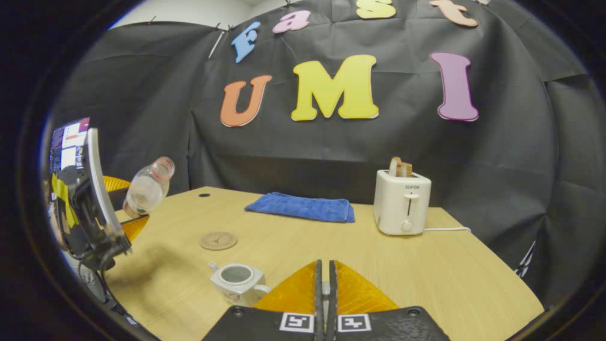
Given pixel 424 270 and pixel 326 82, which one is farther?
pixel 326 82

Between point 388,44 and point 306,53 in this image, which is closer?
point 388,44

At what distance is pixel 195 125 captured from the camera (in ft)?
3.48

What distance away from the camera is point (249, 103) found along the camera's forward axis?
0.89 metres

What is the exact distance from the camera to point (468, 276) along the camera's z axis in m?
0.19

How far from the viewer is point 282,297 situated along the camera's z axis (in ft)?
0.28

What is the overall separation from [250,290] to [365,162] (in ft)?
1.91

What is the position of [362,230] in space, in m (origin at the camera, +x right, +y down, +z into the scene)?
(0.157, 0.181, 0.473)

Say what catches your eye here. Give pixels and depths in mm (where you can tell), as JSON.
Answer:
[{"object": "white toaster", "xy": [402, 202], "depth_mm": 401}, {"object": "wooden table", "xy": [459, 282], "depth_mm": 185}, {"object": "folded blue cloth", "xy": [301, 207], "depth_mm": 621}, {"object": "screen", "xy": [68, 144]}, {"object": "round wooden coaster", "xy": [218, 240], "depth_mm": 389}, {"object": "lid", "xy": [325, 287], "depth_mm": 97}]

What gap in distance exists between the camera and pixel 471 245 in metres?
0.29

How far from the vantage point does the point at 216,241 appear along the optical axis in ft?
1.27

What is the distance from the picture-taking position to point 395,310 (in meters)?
0.06

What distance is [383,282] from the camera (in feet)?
0.80

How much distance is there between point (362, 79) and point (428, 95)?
0.25 m

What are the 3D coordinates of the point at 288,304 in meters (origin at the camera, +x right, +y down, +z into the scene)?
(-0.011, 0.080, 0.079)

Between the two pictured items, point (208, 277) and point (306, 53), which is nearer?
point (208, 277)

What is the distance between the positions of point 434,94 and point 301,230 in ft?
2.11

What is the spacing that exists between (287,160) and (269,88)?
16.56 inches
